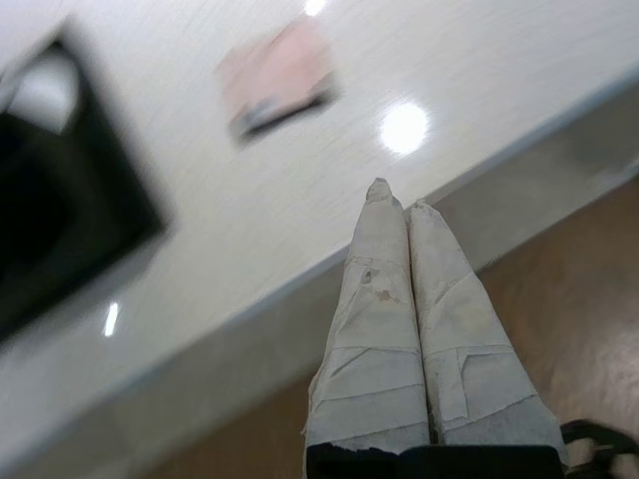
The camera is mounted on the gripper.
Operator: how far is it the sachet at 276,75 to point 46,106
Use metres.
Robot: Taking depth into account, the sachet at 276,75 and point 46,106 are 0.245 metres apart.
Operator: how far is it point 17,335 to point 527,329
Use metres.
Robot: Taking depth into account, point 17,335 and point 527,329 are 1.033 metres apart.
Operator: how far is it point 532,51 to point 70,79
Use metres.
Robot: Taking depth into account, point 532,51 and point 70,79 are 0.441 metres apart.
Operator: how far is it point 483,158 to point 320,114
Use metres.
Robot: Taking depth into account, point 483,158 and point 320,114 are 0.145 metres apart.
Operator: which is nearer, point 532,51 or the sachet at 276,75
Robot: From the camera's viewpoint, the closer of point 532,51 and the sachet at 276,75 is point 532,51.
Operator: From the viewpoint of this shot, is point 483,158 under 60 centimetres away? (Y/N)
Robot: Y
